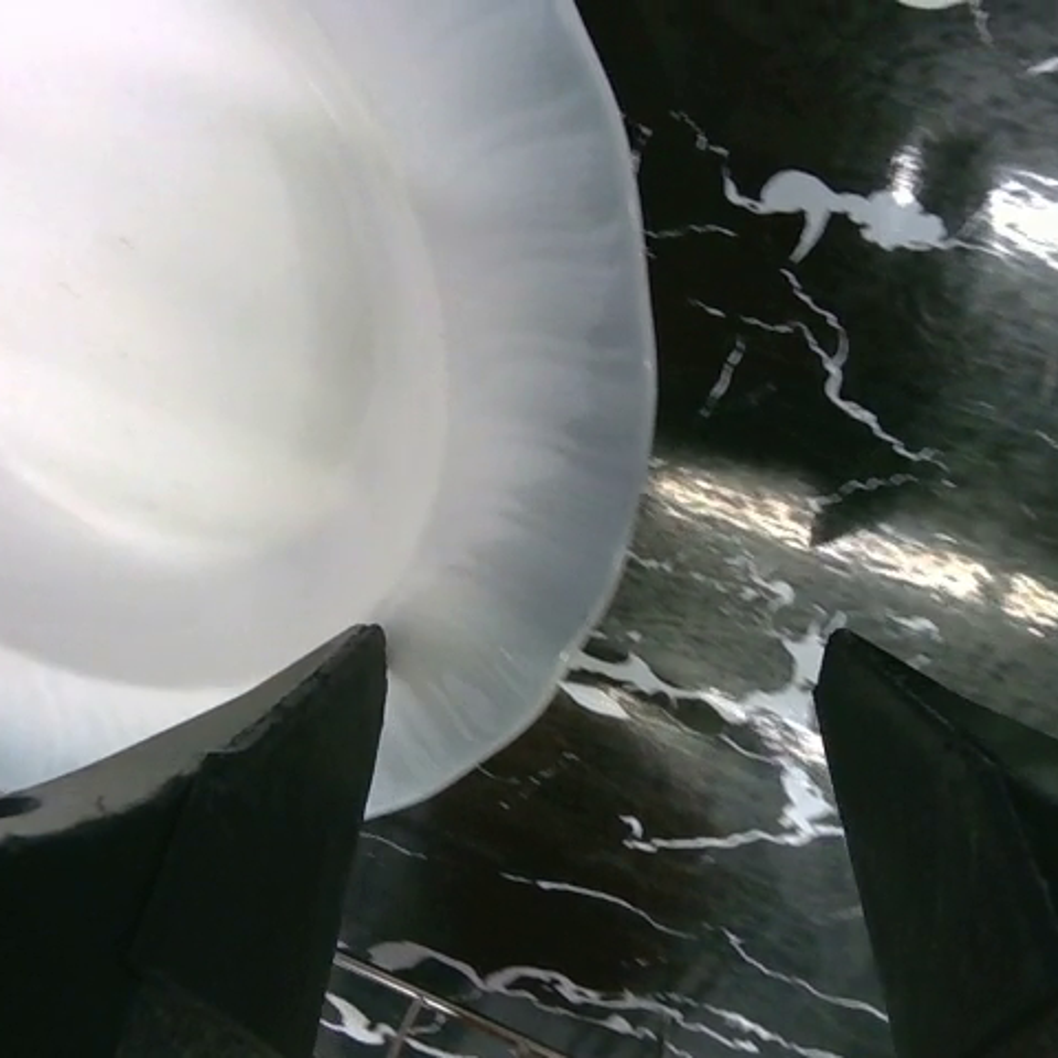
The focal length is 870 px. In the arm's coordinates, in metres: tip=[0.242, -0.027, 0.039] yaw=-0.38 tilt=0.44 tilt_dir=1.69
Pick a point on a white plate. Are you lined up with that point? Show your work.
White plate: at (278, 331)
Spot straight below the gripper: (638, 562)
Error right in the picture ≈ -0.061 m
Error up in the picture ≈ 0.049 m
Picture right, in the arm's axes = (cos(yaw), sin(yaw)) = (cos(-0.38), sin(-0.38)) = (0.929, -0.371)
Picture up, in the arm's axes = (-sin(yaw), cos(yaw)) = (0.371, 0.929)
Move = error right × picture right + error up × picture up = -0.061 × (0.929, -0.371) + 0.049 × (0.371, 0.929) = (-0.038, 0.068) m
Goal = tip + move = (0.242, -0.027) + (-0.038, 0.068) = (0.204, 0.041) m
Length of the move = √((-0.038)² + 0.068²) = 0.078 m
Lined up (within 0.02 m)? 0.078 ≥ 0.02, so no
